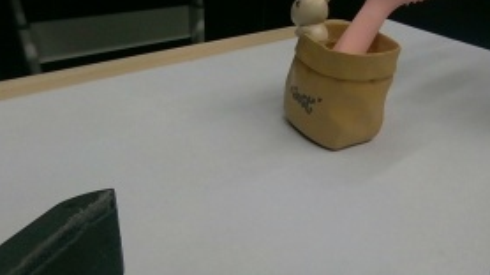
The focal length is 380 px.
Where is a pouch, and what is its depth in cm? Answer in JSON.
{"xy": [339, 81], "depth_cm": 26.6}
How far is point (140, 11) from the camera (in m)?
1.67
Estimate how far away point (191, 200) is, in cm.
24.1
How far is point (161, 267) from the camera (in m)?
0.20
